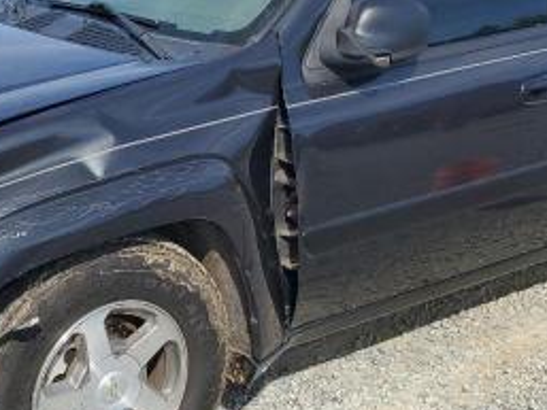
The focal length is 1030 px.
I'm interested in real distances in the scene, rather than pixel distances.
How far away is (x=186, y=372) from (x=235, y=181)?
0.56 metres

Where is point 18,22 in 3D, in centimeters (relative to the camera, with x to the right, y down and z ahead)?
(-84, -61, 335)

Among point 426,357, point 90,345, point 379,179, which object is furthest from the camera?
point 426,357

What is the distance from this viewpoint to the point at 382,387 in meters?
3.67

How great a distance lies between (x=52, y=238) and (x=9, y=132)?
0.96 ft

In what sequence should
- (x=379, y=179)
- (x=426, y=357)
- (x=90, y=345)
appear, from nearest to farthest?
(x=90, y=345)
(x=379, y=179)
(x=426, y=357)

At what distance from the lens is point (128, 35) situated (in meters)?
3.09

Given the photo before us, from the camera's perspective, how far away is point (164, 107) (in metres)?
2.72

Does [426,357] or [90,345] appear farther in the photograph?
[426,357]

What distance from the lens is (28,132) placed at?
2.50m

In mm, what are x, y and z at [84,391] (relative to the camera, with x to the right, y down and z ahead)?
(-501, 495, 2693)

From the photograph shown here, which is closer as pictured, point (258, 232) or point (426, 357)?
point (258, 232)

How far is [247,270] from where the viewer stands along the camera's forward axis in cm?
295

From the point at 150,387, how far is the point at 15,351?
50 cm

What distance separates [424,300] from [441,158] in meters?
0.56

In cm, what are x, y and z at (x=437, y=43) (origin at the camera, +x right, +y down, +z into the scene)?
(52, -51, 330)

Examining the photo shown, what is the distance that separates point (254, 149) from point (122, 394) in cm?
77

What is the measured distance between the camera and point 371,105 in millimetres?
3111

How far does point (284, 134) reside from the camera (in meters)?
2.96

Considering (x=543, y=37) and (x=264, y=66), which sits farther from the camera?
(x=543, y=37)

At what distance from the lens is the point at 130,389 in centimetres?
278

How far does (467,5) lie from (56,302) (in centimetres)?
172

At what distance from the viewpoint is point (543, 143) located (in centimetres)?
365
